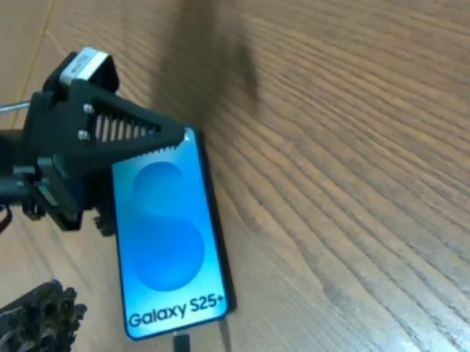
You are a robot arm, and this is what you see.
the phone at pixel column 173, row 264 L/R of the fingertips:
left
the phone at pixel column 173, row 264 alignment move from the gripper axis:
left by 2.9 inches; down by 5.4 inches
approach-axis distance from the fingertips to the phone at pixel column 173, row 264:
7.0 inches
